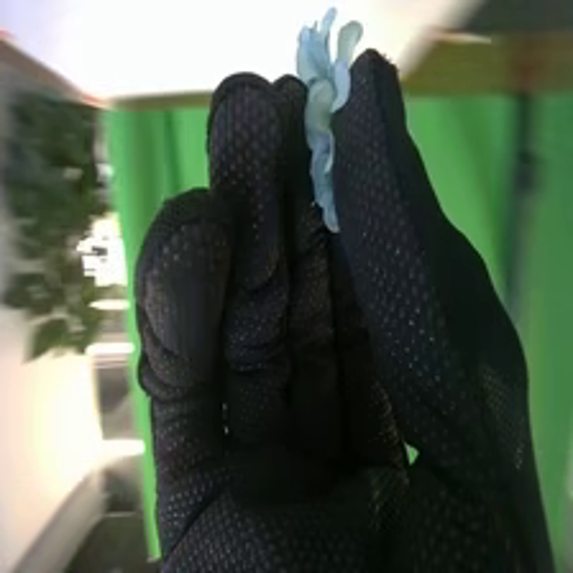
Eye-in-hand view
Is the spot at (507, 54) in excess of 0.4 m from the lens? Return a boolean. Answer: False
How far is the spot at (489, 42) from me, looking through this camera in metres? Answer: 0.214 m.
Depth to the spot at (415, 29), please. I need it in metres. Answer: 0.200 m.
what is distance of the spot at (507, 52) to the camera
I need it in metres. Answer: 0.228 m.
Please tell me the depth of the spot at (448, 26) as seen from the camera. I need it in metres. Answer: 0.194 m.
